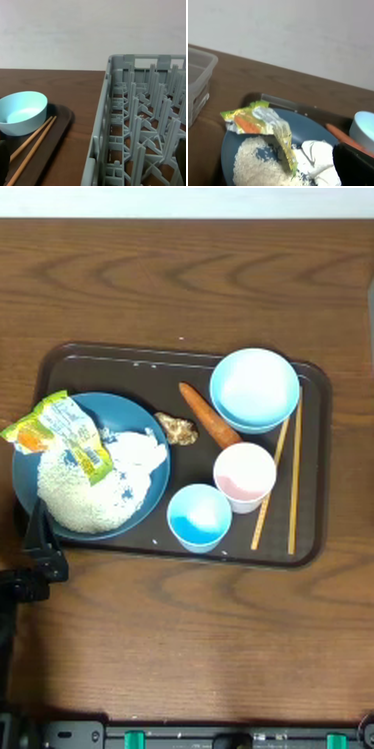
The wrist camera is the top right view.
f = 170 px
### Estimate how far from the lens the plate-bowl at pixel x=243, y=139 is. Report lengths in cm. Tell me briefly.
From where the picture was taken, the plate-bowl at pixel x=243, y=139 is about 27.5 cm away.

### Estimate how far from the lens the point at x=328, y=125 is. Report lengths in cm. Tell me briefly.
From where the picture was taken, the point at x=328, y=125 is about 39.1 cm away.

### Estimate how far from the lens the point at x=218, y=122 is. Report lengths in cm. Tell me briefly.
From where the picture was taken, the point at x=218, y=122 is about 30.7 cm away.

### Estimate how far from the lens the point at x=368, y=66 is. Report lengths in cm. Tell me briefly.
From where the picture was taken, the point at x=368, y=66 is about 64.2 cm away.

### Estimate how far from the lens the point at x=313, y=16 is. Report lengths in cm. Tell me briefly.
From where the picture was taken, the point at x=313, y=16 is about 54.1 cm away.

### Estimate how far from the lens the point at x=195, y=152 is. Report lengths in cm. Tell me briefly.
From where the picture was taken, the point at x=195, y=152 is about 24.1 cm away.

